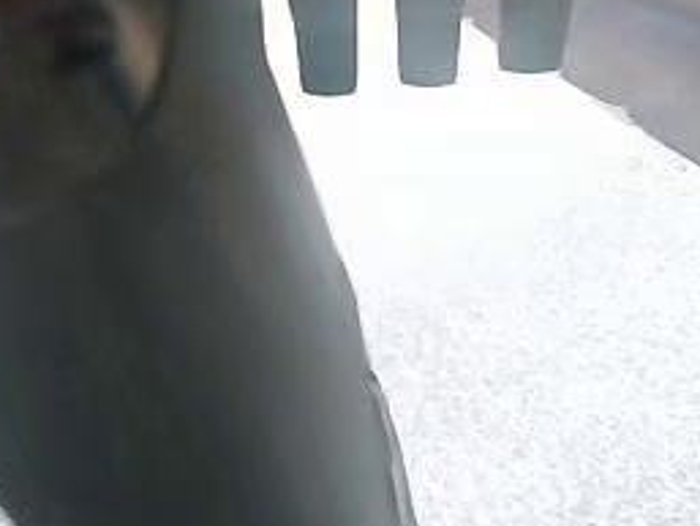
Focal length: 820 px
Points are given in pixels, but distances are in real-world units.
<question>What's the straight distance from the spot at pixel 205,344 over to the spot at pixel 93,320?</question>
<answer>around 0.9 cm</answer>
<question>Say the depth of the spot at pixel 249,211.</question>
<answer>around 6.8 cm</answer>
<question>What distance is the spot at pixel 205,344 from the camera at?</question>
<answer>around 6.9 cm</answer>
<question>So how far is the spot at pixel 246,44 from the spot at pixel 249,211?</question>
<answer>around 1.4 cm</answer>
<question>Estimate the camera's range to the spot at pixel 113,489.</question>
<answer>around 7.4 cm</answer>
